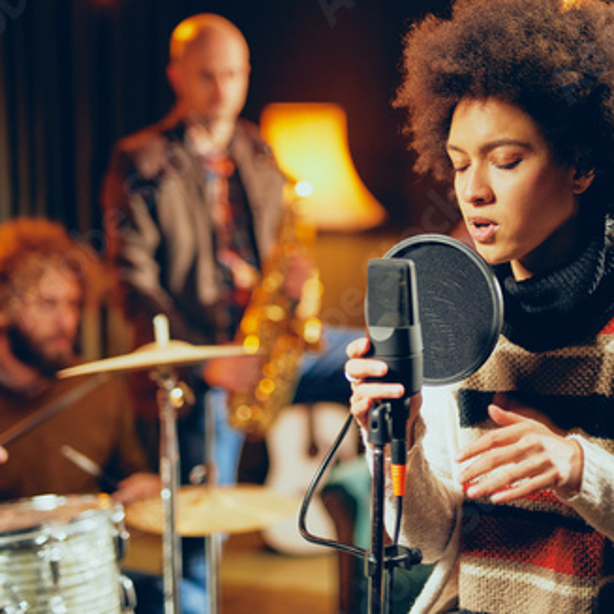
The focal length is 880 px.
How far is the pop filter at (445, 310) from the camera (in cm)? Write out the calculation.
Edge pixels: (423, 234), (467, 377)
Physical size across the view ~ 18.8 cm
Apparent size = sqrt((467 - 423)**2 + (377 - 234)**2) = 150 px
Depth = focal length * physical size / apparent size = 880 * 18.8 / 150 = 110.3 cm
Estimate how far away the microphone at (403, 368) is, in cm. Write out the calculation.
Edge pixels: (390, 258), (402, 495)
Physical size across the view ~ 25.8 cm
Apparent size = sqrt((402 - 390)**2 + (495 - 258)**2) = 237 px
Depth = focal length * physical size / apparent size = 880 * 25.8 / 237 = 95.8 cm
